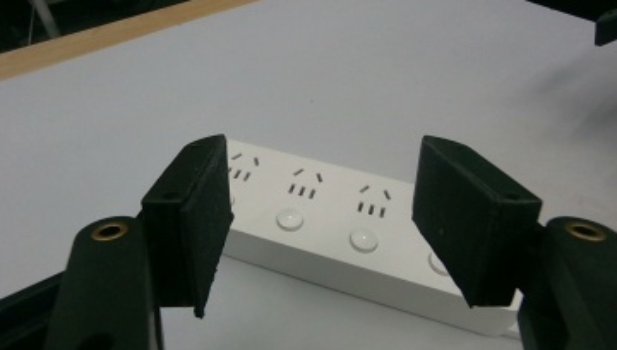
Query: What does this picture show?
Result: A white power strip with sockets and round buttons lies on a pale surface, seen between the two dark jaws of a gripper.
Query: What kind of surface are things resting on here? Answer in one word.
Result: Table
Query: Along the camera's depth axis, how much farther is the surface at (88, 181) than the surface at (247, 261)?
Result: Around 1.6 inches
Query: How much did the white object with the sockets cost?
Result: I can't tell its price from the photo.
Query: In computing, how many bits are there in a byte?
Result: Eight bits
